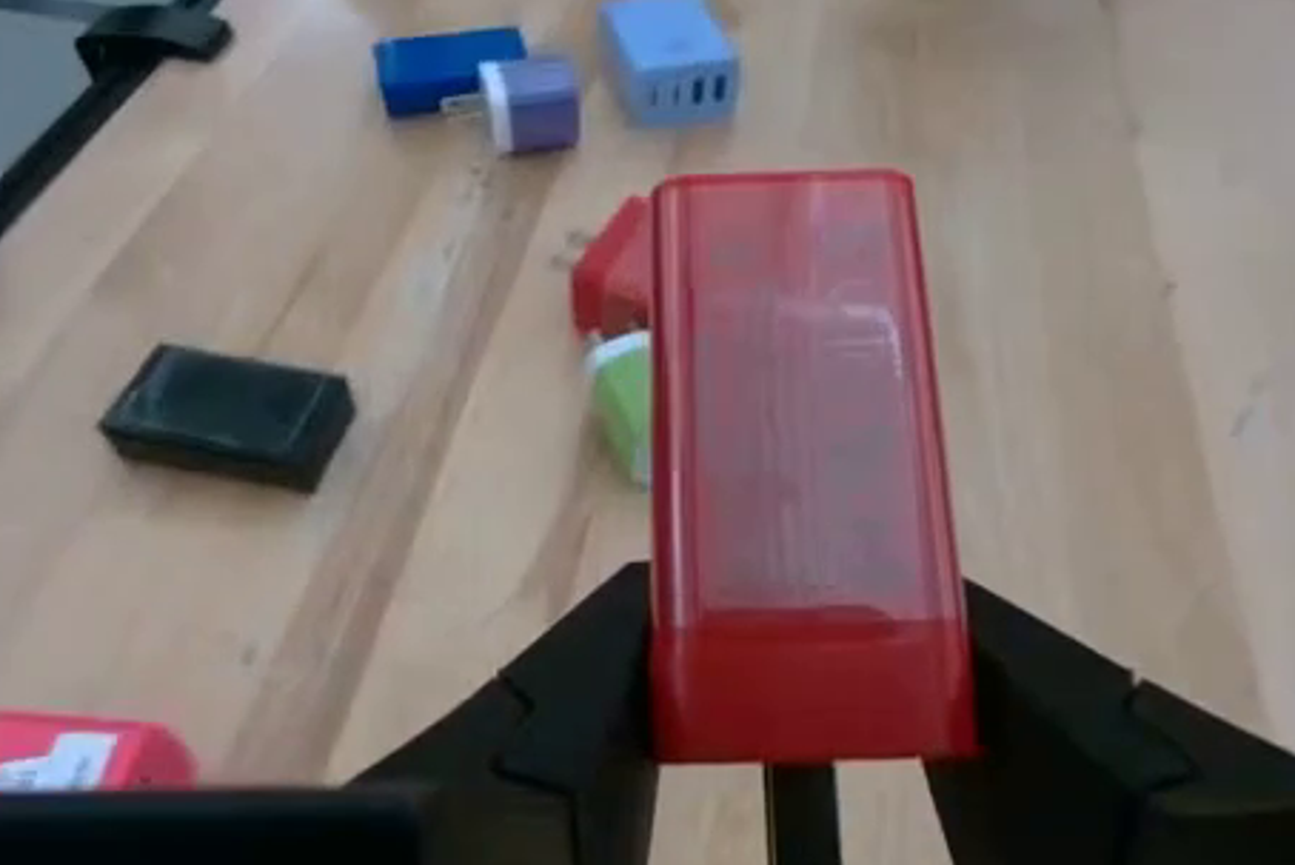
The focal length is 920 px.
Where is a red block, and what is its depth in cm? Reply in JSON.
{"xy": [805, 466], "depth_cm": 7.8}
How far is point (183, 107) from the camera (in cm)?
37.5
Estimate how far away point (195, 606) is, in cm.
24.4
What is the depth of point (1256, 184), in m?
0.379
